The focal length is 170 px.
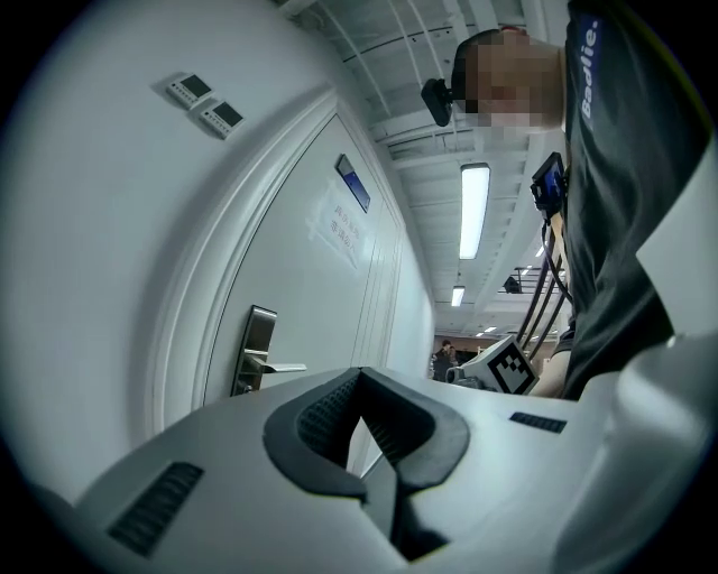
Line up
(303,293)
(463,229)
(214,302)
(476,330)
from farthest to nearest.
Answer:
(476,330), (463,229), (303,293), (214,302)

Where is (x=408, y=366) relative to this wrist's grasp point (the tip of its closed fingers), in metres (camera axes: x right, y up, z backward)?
(0.577, -0.889, -1.739)

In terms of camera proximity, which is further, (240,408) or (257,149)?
(257,149)

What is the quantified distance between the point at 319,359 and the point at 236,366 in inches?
11.36

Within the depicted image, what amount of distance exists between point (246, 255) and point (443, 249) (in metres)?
2.453

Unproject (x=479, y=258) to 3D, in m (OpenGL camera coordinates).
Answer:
(1.821, 0.426, -2.237)

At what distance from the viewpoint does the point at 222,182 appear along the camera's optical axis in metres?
0.257

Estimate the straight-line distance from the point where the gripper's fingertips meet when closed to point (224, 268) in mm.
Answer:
340

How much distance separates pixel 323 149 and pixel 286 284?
0.519 m

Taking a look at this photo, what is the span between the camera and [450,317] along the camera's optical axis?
4.299 m

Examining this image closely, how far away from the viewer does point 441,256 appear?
241.3cm

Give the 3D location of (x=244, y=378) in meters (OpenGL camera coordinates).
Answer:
(-0.261, -0.209, -0.313)

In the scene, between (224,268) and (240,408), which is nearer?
(240,408)

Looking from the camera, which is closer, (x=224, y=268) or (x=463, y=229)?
(x=224, y=268)

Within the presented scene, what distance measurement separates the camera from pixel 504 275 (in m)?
2.130

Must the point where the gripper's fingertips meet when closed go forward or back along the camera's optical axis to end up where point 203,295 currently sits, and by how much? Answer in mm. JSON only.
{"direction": "forward", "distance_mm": 135}

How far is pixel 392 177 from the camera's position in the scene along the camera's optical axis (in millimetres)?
1190

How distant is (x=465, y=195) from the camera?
41.67 inches

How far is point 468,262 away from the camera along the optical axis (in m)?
2.418

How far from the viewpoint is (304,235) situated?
19.22 inches

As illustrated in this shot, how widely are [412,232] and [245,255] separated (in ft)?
5.774

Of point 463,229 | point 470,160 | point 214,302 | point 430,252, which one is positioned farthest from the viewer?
point 430,252

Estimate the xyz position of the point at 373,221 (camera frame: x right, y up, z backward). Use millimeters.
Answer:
(75, 357, -892)

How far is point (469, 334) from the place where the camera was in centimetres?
474.4

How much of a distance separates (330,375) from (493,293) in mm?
3736

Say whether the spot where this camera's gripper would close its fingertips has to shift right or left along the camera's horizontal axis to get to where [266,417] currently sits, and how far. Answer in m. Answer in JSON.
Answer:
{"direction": "left", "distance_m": 0.045}

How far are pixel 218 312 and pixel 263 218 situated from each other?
0.793 feet
